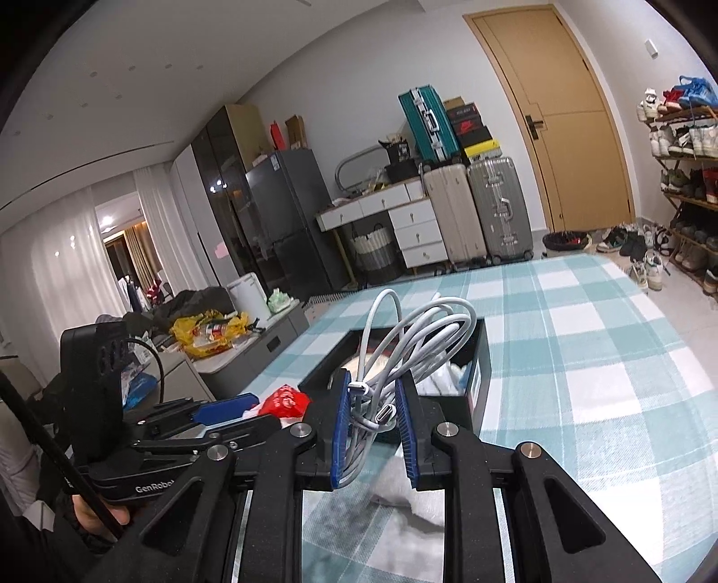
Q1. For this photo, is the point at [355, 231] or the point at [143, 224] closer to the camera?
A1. the point at [355, 231]

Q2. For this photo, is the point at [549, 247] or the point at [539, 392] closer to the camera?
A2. the point at [539, 392]

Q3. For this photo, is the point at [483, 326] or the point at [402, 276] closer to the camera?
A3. the point at [483, 326]

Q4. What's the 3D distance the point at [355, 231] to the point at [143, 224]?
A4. approx. 335.7 centimeters

